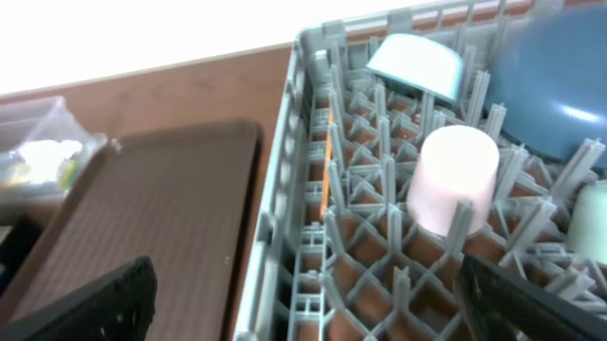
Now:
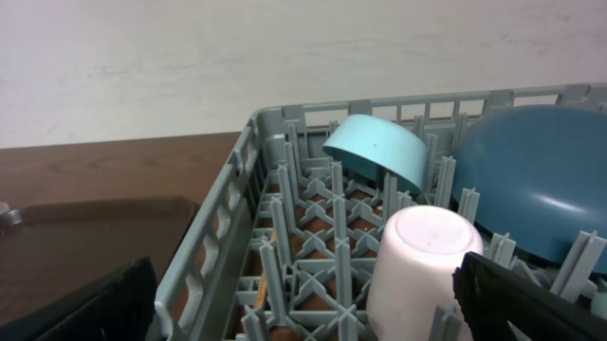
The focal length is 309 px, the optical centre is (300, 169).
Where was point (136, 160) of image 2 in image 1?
[191, 84]
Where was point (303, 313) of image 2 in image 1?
[358, 205]
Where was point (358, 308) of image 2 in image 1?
[400, 202]
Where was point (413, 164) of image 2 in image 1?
[450, 82]
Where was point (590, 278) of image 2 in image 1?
[591, 169]
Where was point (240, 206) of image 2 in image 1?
[299, 127]
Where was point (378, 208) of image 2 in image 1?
[416, 116]
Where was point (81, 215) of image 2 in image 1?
[165, 139]
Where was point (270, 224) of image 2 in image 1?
[324, 138]
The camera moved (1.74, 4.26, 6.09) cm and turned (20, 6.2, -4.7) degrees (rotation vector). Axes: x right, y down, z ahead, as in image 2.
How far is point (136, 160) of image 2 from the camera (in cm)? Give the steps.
Match in image 1: (191, 84)
Lens distortion: small
With the camera's turn undone = (191, 84) rotated by (-20, -6.2, 4.7) degrees = (160, 183)
Parallax in x = 160 − 136 = 24 px
Pixels from centre = 160 − 300 = -140 px
Depth = (focal length × move right − pixels from centre × move ahead) ÷ parallax = (309 × 1.74 − (-140) × 6.09) ÷ 24 = (537.66 − (-852.6)) ÷ 24 = 1390.26 ÷ 24 = 57.9 cm
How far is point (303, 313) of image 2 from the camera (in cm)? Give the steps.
Match in image 1: (358, 205)
Lens distortion: small
With the camera's turn undone = (358, 205) rotated by (-20, -6.2, 4.7) degrees = (320, 326)
Parallax in x = 320 − 303 = 17 px
Pixels from centre = 320 − 300 = 20 px
Depth = (focal length × move right − pixels from centre × move ahead) ÷ parallax = (309 × 1.74 − 20 × 6.09) ÷ 17 = (537.66 − 121.8) ÷ 17 = 415.86 ÷ 17 = 24.5 cm
